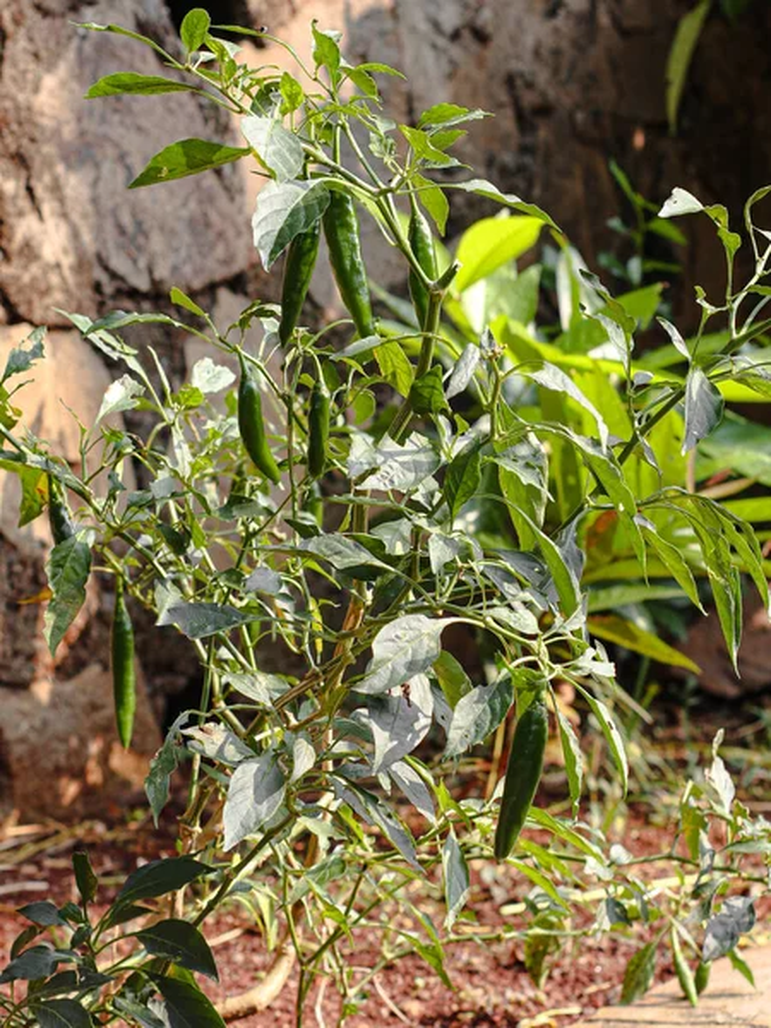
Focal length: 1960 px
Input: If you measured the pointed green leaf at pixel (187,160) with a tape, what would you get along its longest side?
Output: 2.4 inches.
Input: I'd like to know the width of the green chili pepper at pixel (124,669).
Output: 0.4 inches.
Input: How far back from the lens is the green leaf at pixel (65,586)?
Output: 40.9 inches.
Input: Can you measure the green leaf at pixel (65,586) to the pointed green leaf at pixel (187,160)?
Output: 9.2 inches.
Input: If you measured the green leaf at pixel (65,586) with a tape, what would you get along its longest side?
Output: 2.5 inches.
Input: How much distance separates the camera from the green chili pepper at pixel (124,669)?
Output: 45.2 inches.
